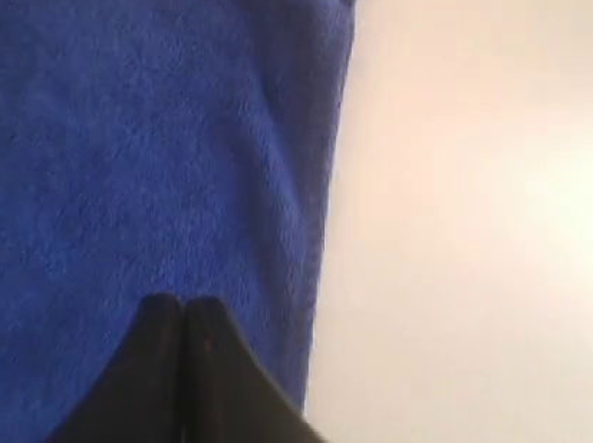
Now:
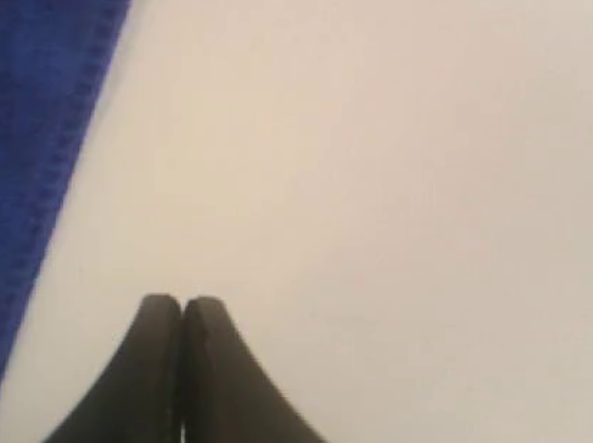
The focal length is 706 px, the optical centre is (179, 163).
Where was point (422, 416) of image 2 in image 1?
out of view
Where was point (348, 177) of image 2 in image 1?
out of view
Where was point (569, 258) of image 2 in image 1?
out of view
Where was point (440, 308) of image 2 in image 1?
out of view
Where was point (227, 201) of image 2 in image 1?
out of view
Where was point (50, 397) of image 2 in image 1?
out of view
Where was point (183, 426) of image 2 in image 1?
on the gripper
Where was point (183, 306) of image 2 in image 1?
on the gripper
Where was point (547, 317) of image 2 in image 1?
out of view
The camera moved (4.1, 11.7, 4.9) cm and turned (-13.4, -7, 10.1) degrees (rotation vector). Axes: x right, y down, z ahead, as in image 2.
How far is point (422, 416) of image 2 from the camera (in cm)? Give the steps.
Match in image 1: out of view, so can't triangulate
Depth by eye: about 20.6 cm
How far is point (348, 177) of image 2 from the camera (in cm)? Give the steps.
Match in image 1: out of view, so can't triangulate
Depth by eye: about 19.0 cm
